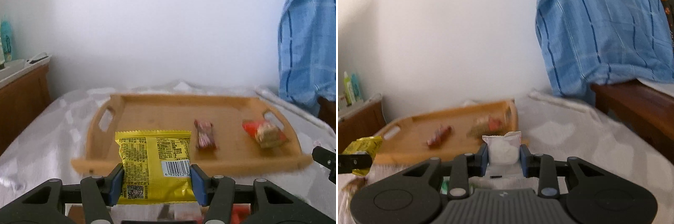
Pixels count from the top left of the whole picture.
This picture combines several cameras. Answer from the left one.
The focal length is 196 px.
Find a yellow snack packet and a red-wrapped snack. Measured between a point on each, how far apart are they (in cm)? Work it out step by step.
Yellow snack packet: pixel (154, 165), depth ≈ 14.6 cm
Red-wrapped snack: pixel (266, 133), depth ≈ 27.8 cm
Gap in the image plane ≈ 17.5 cm
Depth gap = 27.8 − 14.6 = 13.2 cm
Total distance = √(gap in the image plane² + depth gap²) = √(17.5² + 13.2²) = 21.9 cm
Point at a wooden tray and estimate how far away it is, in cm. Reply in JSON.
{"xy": [160, 113], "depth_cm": 41.9}
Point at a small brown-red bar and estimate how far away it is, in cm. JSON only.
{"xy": [204, 138], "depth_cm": 30.6}
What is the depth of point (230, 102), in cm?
46.3
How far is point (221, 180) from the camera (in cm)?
9.6
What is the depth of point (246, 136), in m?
0.335
